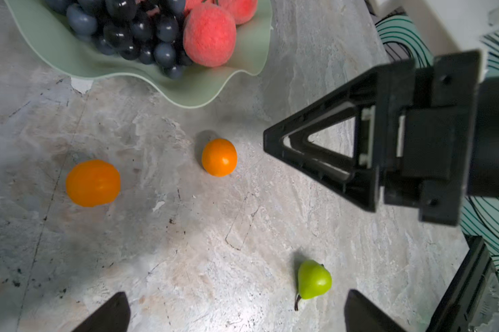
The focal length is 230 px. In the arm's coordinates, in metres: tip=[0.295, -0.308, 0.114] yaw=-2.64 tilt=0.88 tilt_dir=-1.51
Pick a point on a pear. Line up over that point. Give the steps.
Pear: at (315, 278)
Going straight down, the gripper lands at: (175, 277)
Error right in the image ≈ 0.129 m
Error up in the image ≈ -0.007 m
Image right, in the arm's axes = (cos(yaw), sin(yaw)) = (cos(-2.64), sin(-2.64)) = (-0.877, -0.481)
Image up, in the arm's axes = (-sin(yaw), cos(yaw)) = (0.481, -0.877)
Move = error right × image right + error up × image up = 0.129 × (-0.877, -0.481) + (-0.007) × (0.481, -0.877) = (-0.116, -0.056) m
Goal = tip + move = (0.295, -0.308) + (-0.116, -0.056) = (0.179, -0.364) m
Length of the move = √((-0.116)² + (-0.056)²) = 0.129 m
Lined up already (within 0.02 m)? 0.129 ≥ 0.02, so no
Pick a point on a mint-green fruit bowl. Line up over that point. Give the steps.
Mint-green fruit bowl: at (73, 56)
Going straight down, the gripper lands at: (175, 277)
Error right in the image ≈ -0.086 m
Error up in the image ≈ 0.130 m
Image right, in the arm's axes = (cos(yaw), sin(yaw)) = (cos(-2.64), sin(-2.64)) = (-0.877, -0.481)
Image up, in the arm's axes = (-sin(yaw), cos(yaw)) = (0.481, -0.877)
Move = error right × image right + error up × image up = -0.086 × (-0.877, -0.481) + 0.130 × (0.481, -0.877) = (0.138, -0.073) m
Goal = tip + move = (0.295, -0.308) + (0.138, -0.073) = (0.433, -0.381) m
Length of the move = √(0.138² + (-0.073)²) = 0.156 m
Lined up already (within 0.02 m)? 0.156 ≥ 0.02, so no
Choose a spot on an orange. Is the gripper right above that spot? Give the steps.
Orange: at (93, 178)
Going straight down, the gripper lands at: (175, 277)
Error right in the image ≈ -0.064 m
Error up in the image ≈ 0.062 m
Image right, in the arm's axes = (cos(yaw), sin(yaw)) = (cos(-2.64), sin(-2.64)) = (-0.877, -0.481)
Image up, in the arm's axes = (-sin(yaw), cos(yaw)) = (0.481, -0.877)
Move = error right × image right + error up × image up = -0.064 × (-0.877, -0.481) + 0.062 × (0.481, -0.877) = (0.086, -0.024) m
Goal = tip + move = (0.295, -0.308) + (0.086, -0.024) = (0.381, -0.332) m
Length of the move = √(0.086² + (-0.024)²) = 0.089 m
Lined up (within 0.02 m)? 0.089 ≥ 0.02, so no
